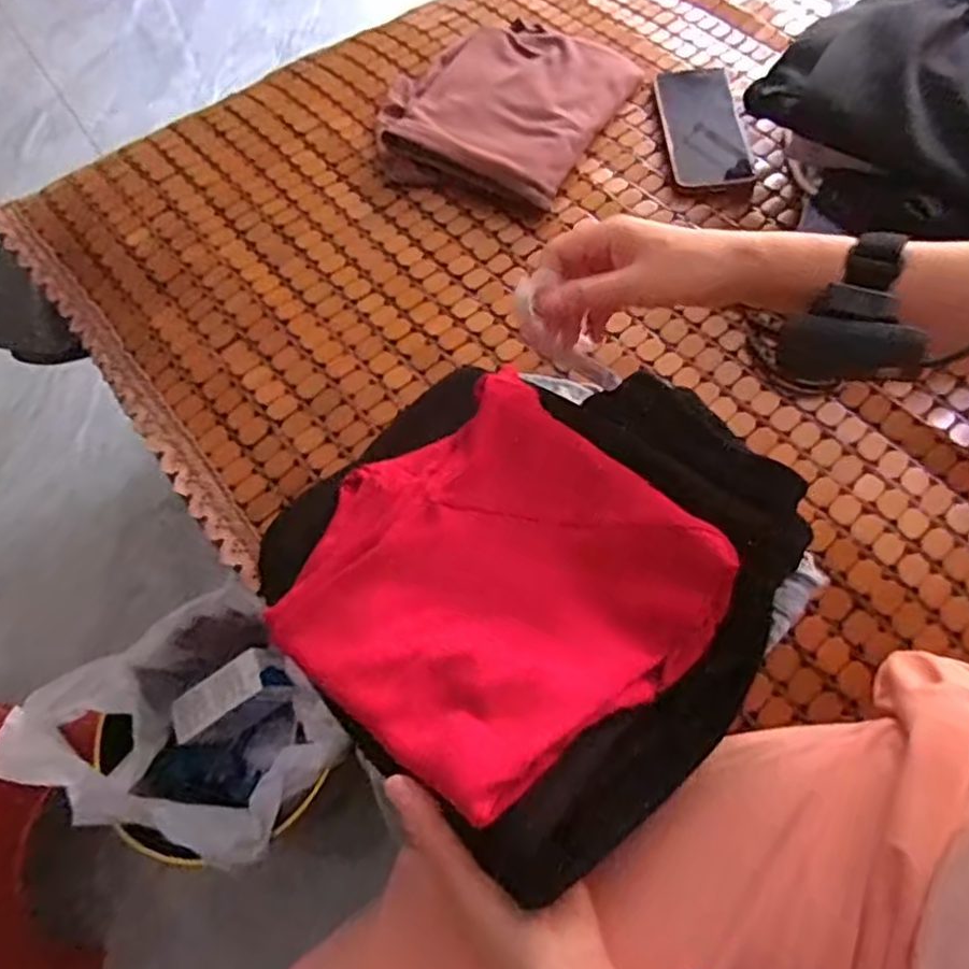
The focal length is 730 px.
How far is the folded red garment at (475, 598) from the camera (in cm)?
39.8
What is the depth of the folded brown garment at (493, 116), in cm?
73.2
